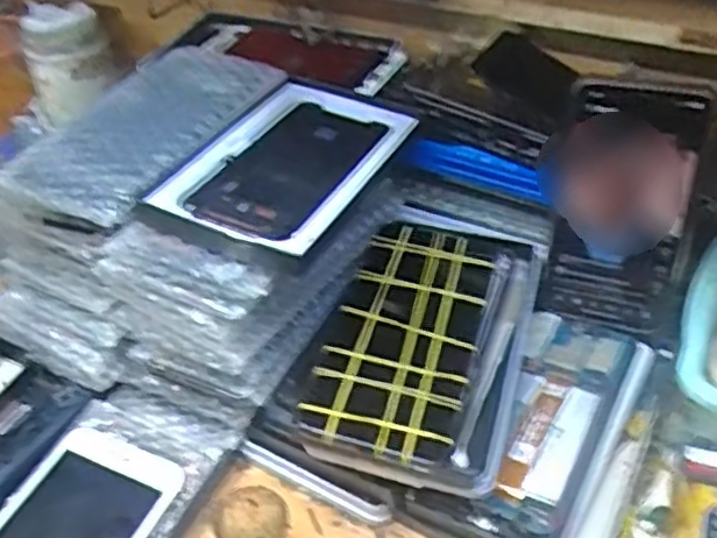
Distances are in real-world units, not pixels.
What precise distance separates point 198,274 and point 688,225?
271mm

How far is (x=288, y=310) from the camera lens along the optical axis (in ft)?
1.412

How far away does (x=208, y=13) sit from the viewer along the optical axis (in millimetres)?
588

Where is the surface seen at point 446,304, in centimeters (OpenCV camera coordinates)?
(4.9, 2.0, 43.7)

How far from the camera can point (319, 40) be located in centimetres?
55.0

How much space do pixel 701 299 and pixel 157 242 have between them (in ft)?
1.000

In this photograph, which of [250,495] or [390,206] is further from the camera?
[390,206]

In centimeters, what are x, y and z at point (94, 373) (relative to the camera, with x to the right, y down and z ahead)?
(-15.9, 6.3, 45.7)

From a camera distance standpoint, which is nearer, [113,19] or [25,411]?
[25,411]

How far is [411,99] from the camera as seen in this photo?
1.676 feet

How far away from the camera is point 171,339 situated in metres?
0.422

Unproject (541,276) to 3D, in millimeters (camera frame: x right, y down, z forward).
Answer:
(113, 5, 484)

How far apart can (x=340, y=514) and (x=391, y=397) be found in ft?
0.300

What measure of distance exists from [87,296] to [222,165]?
11.4 centimetres

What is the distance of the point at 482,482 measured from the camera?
1.269 feet

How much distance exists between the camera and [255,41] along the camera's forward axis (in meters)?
0.572

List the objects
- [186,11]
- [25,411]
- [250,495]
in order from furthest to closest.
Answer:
[186,11], [25,411], [250,495]

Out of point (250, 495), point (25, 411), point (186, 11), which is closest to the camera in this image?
point (250, 495)

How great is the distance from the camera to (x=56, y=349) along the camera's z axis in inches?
18.02

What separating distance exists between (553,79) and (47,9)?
0.392 m

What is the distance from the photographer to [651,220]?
1.464 ft

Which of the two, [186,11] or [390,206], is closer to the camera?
[390,206]
